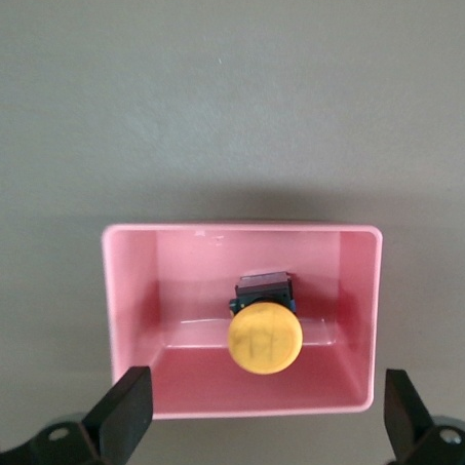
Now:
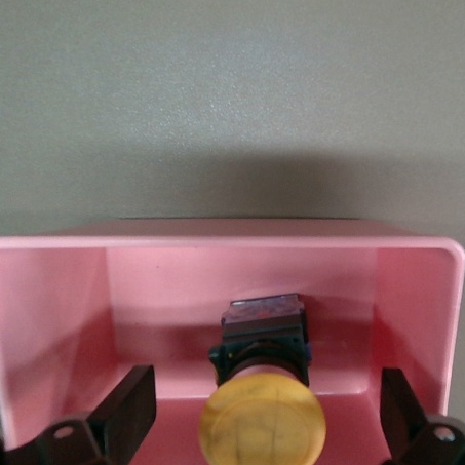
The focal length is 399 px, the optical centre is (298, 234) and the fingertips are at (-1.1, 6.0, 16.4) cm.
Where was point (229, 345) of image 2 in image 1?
[242, 298]
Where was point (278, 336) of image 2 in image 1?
[273, 292]
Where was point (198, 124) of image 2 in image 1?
[220, 158]
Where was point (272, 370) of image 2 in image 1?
[271, 303]
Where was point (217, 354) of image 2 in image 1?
[234, 304]
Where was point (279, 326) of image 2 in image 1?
[274, 288]
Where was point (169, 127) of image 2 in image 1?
[201, 160]
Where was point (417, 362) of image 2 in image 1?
[359, 311]
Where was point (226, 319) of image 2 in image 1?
[238, 286]
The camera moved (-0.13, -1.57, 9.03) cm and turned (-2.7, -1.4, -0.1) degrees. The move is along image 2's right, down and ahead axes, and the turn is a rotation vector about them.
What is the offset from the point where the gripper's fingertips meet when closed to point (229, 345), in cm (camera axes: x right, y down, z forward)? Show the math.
Match in image 1: (242, 298)
Lens distortion: small
Without the rotation = (242, 298) rotated by (2.7, 1.4, 0.1) degrees = (252, 279)
Disparity in y = 279 - 345 = -66 px
Pixels from centre = 279 - 234 = 45 px
Depth = (focal length * move down - pixels from centre * move ahead) / disparity = (399 * (-1.57) - 45 * 9.03) / (-66) = (-626.43 - 406.35) / (-66) = -1032.78 / (-66) = 15.6 cm
Right of the camera = (x - centre x) * depth / focal length = (229 - 298) * 15.6 / 399 = -2.7 cm
Down from the camera = (y - centre y) * depth / focal length = (345 - 234) * 15.6 / 399 = 4.3 cm
From the fingertips = (right, down, depth) - fingertips = (-2.7, 4.3, 15.6) - (-1.1, 6.0, 16.4) = (-1.6, -1.7, -0.8) cm
Is that point where the fingertips would close? maybe
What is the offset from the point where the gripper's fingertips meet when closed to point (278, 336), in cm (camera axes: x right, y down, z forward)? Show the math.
Match in image 1: (273, 292)
Lens distortion: small
Without the rotation = (273, 292) rotated by (2.7, 1.4, 0.1) degrees = (283, 273)
Disparity in y = 273 - 336 = -63 px
Pixels from centre = 273 - 234 = 39 px
Depth = (focal length * move down - pixels from centre * move ahead) / disparity = (399 * (-1.57) - 39 * 9.03) / (-63) = (-626.43 - 352.17) / (-63) = -978.6 / (-63) = 15.5 cm
Right of the camera = (x - centre x) * depth / focal length = (278 - 298) * 15.5 / 399 = -0.8 cm
Down from the camera = (y - centre y) * depth / focal length = (336 - 234) * 15.5 / 399 = 4.0 cm
From the fingertips = (right, down, depth) - fingertips = (-0.8, 4.0, 15.5) - (-1.1, 6.0, 16.4) = (0.3, -2.0, -0.9) cm
Is that point where the fingertips would close? no
